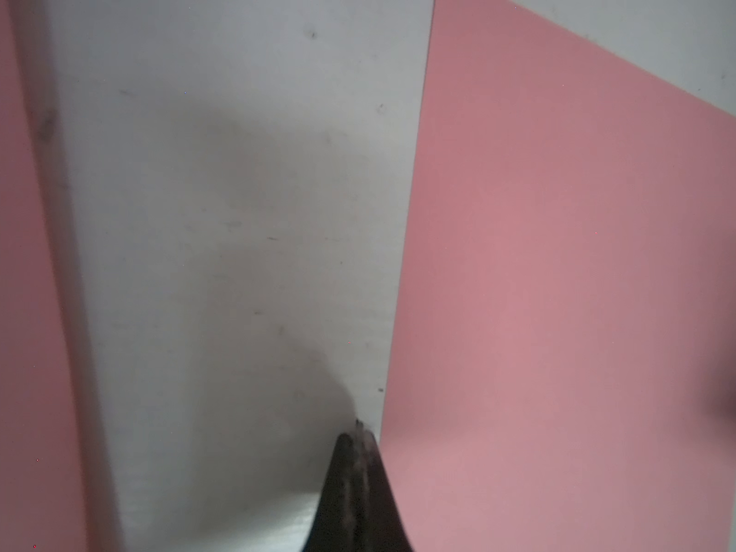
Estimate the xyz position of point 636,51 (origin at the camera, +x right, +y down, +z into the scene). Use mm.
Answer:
(112, -88, 134)

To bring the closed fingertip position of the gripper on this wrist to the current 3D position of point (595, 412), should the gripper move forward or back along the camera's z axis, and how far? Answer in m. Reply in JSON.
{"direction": "forward", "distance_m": 0.037}

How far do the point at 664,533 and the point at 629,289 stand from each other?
111 millimetres

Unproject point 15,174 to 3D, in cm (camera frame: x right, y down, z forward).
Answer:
(-8.0, -2.2, 6.6)

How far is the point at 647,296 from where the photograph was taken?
14.2 centimetres

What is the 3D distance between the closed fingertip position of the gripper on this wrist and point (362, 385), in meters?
0.017

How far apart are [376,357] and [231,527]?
60 mm

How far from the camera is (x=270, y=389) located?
88 mm

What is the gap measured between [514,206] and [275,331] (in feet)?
0.304

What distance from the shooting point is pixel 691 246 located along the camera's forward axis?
15.1 centimetres

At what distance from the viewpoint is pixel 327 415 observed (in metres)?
0.095

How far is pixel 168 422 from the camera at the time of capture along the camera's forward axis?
8.0 centimetres

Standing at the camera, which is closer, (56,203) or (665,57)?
(56,203)

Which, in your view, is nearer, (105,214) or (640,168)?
(105,214)

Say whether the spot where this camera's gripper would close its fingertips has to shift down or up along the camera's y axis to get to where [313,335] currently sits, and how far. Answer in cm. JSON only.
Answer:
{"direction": "up", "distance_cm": 3.2}

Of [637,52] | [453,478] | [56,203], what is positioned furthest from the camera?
[637,52]

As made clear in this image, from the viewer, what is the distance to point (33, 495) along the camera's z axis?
0.230 feet

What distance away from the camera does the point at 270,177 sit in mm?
85

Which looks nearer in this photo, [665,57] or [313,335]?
[313,335]

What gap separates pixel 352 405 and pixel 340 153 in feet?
0.237

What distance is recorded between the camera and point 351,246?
95 mm

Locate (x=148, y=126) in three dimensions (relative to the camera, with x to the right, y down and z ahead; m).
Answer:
(-0.056, -0.035, 0.075)

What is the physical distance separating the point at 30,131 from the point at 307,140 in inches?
2.52

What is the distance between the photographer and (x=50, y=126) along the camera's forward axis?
0.222ft

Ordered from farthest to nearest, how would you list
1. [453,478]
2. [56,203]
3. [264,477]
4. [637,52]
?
[637,52] → [453,478] → [264,477] → [56,203]

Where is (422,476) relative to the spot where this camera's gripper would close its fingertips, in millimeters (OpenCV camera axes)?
(23, 15, 11)

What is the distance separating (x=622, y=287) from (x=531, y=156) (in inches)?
2.66
